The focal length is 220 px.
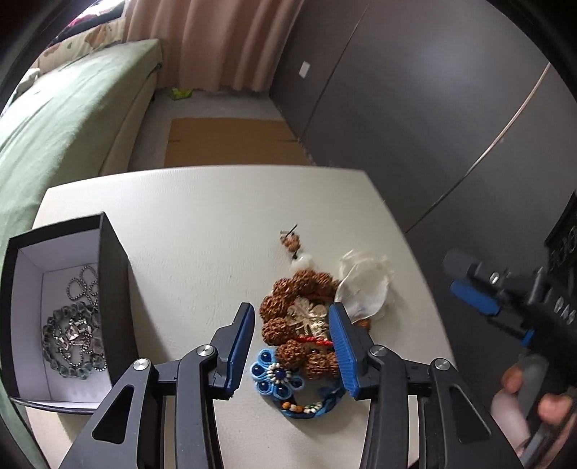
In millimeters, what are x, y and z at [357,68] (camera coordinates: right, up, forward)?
(259, 695, 598)

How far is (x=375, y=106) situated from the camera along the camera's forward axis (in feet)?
1.935

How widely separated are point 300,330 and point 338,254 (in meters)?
0.089

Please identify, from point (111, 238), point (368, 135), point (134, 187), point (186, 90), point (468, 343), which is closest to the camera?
point (111, 238)

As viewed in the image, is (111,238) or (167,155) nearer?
(111,238)

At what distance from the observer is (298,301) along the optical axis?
0.527 feet

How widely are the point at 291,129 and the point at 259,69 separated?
529 mm

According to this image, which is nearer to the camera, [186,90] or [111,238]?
[111,238]

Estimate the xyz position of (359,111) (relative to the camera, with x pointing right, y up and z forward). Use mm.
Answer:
(252, 507, 663)

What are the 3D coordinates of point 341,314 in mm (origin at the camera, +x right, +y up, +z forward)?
(24, -30, 99)

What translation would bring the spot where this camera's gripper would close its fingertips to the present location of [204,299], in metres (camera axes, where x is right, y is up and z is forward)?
(-0.062, -0.001, 0.020)

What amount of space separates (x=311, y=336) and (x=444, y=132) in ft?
1.944

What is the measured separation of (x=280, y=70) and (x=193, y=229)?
1.519 meters

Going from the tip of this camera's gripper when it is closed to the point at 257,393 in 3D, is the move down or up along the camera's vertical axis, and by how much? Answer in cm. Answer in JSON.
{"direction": "down", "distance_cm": 6.2}

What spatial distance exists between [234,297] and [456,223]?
21.58 inches

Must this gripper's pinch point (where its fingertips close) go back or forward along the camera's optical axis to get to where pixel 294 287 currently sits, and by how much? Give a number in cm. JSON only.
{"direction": "forward", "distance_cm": 2.5}

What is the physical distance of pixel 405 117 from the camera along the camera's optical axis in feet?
1.650

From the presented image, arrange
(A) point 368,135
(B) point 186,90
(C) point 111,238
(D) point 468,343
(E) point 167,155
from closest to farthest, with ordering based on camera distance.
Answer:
1. (C) point 111,238
2. (D) point 468,343
3. (A) point 368,135
4. (E) point 167,155
5. (B) point 186,90

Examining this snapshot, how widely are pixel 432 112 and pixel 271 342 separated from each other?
65.5 cm

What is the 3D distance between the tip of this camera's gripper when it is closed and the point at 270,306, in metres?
0.016

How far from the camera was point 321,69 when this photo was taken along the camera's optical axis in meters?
0.778

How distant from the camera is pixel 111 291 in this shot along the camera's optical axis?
0.314 feet

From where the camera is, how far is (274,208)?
0.214 m

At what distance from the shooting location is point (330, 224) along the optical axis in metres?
0.224

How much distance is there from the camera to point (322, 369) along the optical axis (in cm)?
12.1

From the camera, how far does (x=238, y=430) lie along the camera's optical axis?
0.109 meters

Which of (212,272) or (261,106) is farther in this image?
(261,106)
